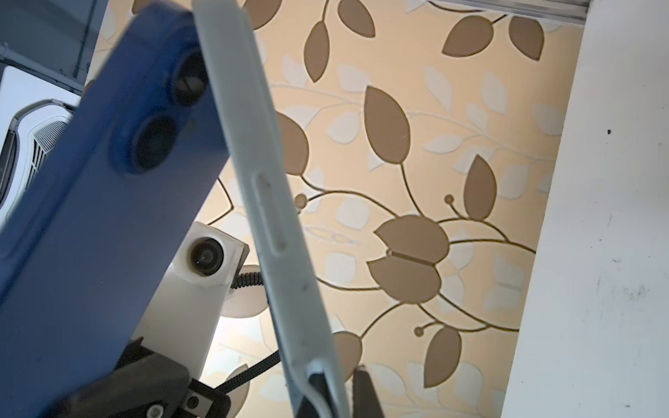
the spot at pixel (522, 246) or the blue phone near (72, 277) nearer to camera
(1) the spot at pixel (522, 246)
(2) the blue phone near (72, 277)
2
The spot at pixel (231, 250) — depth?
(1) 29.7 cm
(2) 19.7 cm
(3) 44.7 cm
2
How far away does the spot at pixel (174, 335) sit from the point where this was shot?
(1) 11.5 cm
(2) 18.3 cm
2
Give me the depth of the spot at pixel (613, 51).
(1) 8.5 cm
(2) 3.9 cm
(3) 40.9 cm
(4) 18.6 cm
3
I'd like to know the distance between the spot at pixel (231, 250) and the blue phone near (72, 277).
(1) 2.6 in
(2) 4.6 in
2
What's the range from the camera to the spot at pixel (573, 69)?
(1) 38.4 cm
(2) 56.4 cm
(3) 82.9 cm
2
